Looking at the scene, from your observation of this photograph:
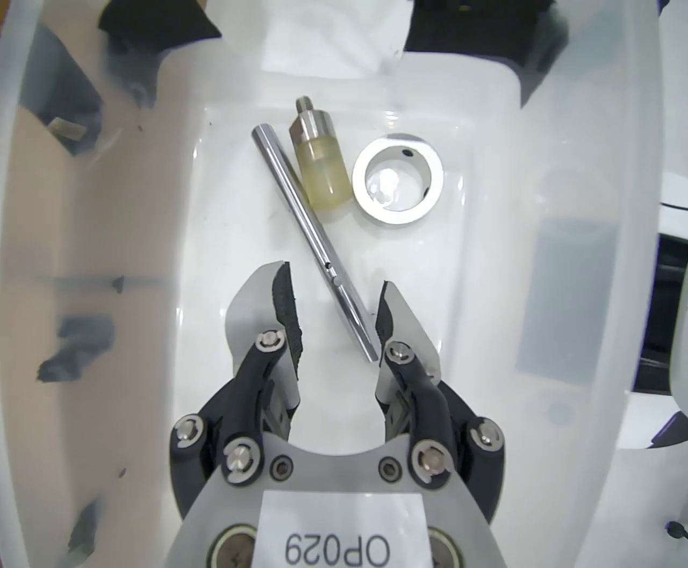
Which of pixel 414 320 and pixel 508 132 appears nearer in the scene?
pixel 414 320

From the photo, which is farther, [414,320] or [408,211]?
[408,211]

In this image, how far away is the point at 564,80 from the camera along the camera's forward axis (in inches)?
3.42

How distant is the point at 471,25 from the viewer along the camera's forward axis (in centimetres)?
9.1

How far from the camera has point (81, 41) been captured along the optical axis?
3.43 inches

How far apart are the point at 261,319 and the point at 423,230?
0.354 feet

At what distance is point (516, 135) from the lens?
141 mm

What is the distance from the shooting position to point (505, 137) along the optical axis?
0.143m

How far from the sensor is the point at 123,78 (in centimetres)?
11.0

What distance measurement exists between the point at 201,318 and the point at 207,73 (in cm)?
15.7

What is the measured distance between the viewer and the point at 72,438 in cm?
10.8

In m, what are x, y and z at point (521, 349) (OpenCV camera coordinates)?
(0.114, 0.037, 0.153)

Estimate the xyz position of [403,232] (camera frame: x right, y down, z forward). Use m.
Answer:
(0.041, -0.034, 0.154)

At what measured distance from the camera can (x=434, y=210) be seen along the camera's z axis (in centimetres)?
15.2

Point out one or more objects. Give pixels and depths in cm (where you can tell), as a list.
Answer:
- metal ring (398, 186)
- thin steel rod (312, 236): 15.0 cm
- clear plastic tray (586, 162)

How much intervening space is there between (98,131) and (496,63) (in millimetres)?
179

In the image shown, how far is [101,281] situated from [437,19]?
183mm

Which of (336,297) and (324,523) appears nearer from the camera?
(324,523)
